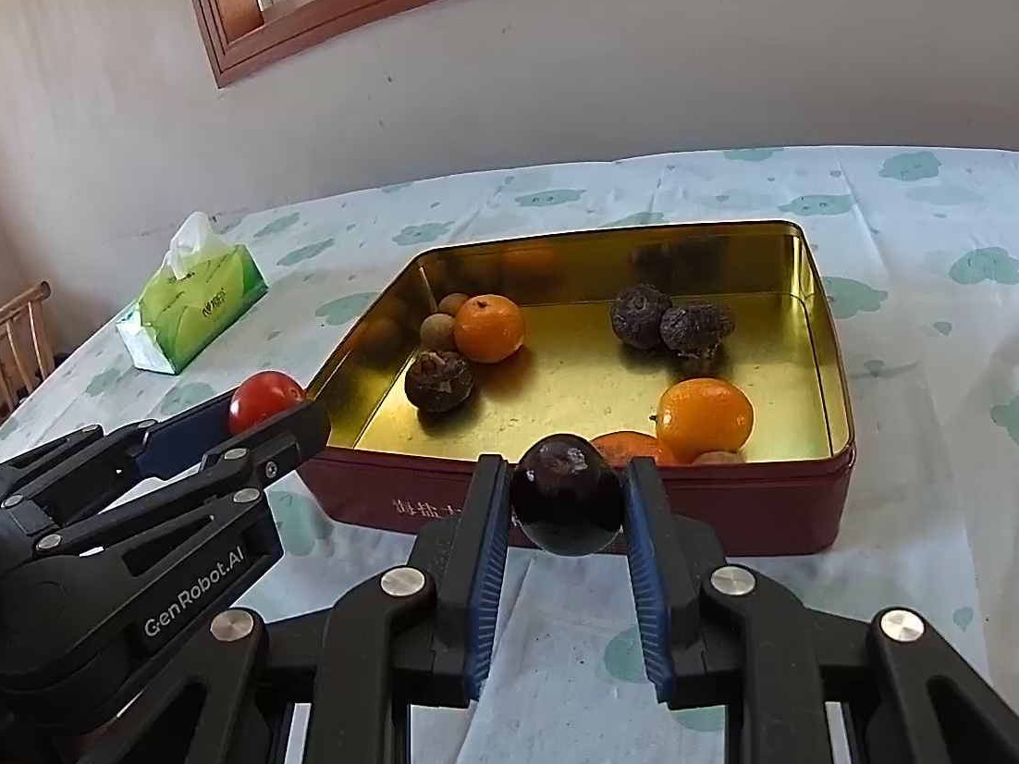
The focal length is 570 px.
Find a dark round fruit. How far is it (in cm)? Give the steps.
Pixel: (565, 503)
Edge pixels: (526, 451), (606, 545)
Span in pixels = sqrt((606 - 526)**2 + (545 - 451)**2) = 123 px
Real span ~ 2.6 cm
Distance = focal length * real span / span in pixels = 570 * 2.6 / 123 = 12.0 cm
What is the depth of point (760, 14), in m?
0.549
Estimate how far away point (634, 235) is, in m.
0.328
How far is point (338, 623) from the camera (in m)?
0.067
